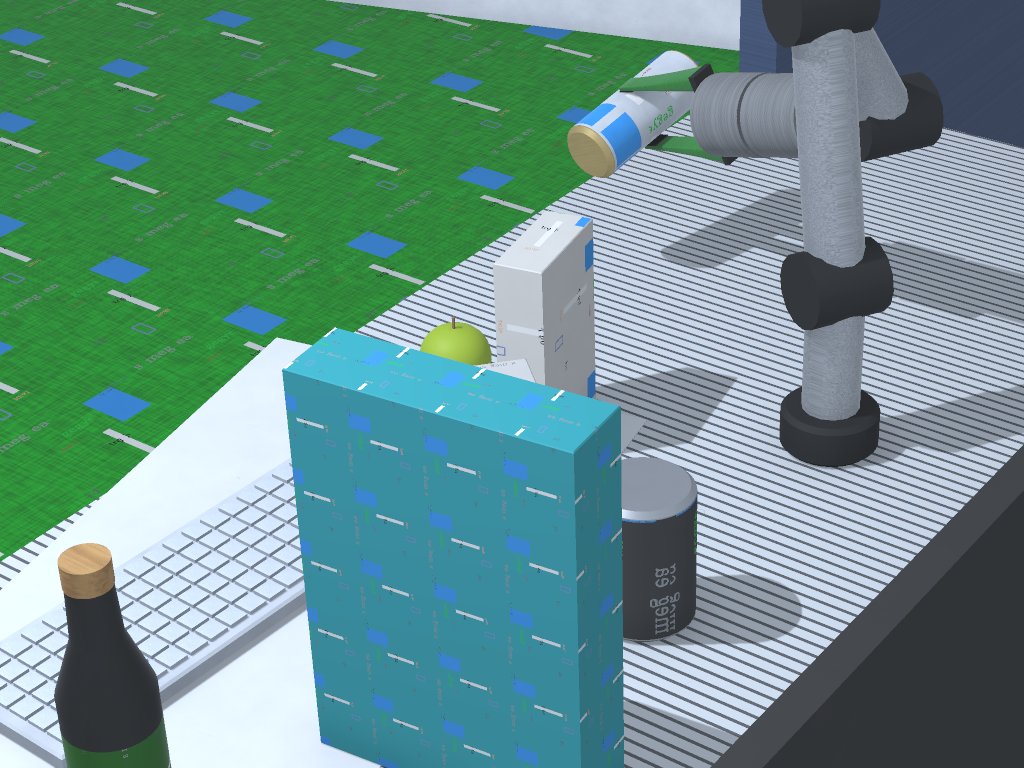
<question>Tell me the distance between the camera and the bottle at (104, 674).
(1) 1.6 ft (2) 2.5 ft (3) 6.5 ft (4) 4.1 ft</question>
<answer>(4) 4.1 ft</answer>
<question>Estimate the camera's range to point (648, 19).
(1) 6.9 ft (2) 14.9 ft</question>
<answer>(2) 14.9 ft</answer>
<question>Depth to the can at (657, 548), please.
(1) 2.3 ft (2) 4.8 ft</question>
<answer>(2) 4.8 ft</answer>
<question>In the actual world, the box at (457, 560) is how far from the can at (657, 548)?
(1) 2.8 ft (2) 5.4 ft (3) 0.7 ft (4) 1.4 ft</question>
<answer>(3) 0.7 ft</answer>
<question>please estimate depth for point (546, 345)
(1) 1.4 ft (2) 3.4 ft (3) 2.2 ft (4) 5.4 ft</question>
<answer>(4) 5.4 ft</answer>
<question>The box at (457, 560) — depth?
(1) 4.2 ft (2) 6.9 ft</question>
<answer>(1) 4.2 ft</answer>
